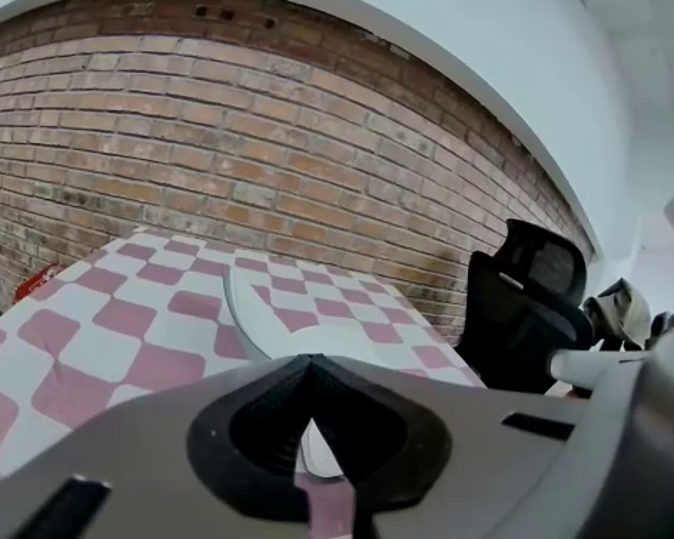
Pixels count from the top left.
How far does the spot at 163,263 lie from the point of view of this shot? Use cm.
roughly 35.8 centimetres

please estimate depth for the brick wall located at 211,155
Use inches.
roughly 17.4 inches

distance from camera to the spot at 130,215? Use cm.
roughly 43.0 centimetres

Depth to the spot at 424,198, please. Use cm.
roughly 67.2 centimetres

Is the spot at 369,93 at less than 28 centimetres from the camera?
no

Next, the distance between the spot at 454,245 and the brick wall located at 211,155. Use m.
roughly 0.869 metres

